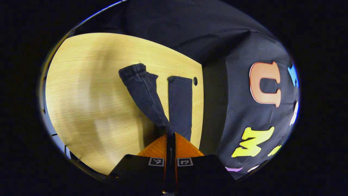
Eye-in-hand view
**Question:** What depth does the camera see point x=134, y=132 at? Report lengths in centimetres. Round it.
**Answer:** Close to 20 cm.

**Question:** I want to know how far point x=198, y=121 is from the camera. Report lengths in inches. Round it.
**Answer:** Depth: 21 in.

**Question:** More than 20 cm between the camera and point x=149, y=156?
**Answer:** No

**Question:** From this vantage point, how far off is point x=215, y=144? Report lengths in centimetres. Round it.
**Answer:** About 54 cm from the camera.

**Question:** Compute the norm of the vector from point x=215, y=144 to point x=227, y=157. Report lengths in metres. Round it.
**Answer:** It comes to 0.19 m.

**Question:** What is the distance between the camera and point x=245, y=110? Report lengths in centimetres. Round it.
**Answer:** Close to 39 cm.

